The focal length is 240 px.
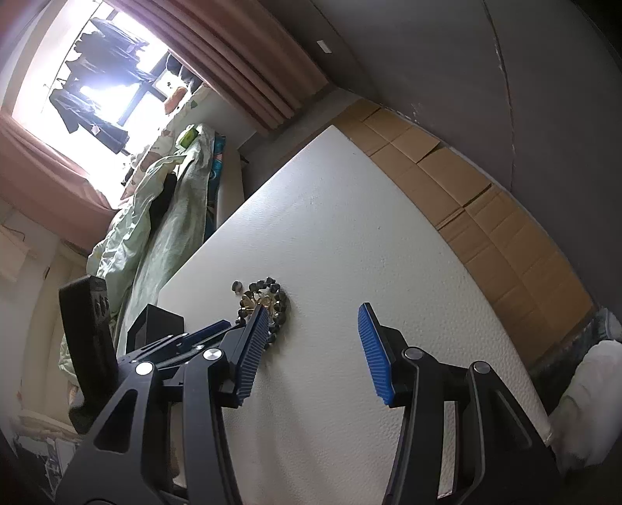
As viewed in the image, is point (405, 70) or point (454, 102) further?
point (405, 70)

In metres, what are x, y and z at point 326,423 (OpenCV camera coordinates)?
(0.010, 0.118, 0.130)

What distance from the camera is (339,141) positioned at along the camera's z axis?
254mm

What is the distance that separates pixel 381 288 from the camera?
0.501 feet

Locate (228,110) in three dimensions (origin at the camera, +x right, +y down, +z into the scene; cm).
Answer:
(-57.2, -95.8, 137.4)

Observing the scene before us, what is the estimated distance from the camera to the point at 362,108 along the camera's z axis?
107.6cm

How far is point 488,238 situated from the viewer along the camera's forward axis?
0.49 metres

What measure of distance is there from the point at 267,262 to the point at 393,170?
69.8cm

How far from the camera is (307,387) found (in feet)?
0.50

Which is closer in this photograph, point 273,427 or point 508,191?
point 273,427

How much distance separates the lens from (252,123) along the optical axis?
140.2 centimetres

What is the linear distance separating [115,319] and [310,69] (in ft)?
5.65

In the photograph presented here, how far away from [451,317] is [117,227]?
1473 millimetres

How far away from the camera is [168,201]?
2.422ft

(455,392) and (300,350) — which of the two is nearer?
(455,392)

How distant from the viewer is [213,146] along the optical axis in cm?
117.0

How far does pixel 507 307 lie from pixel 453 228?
0.26m
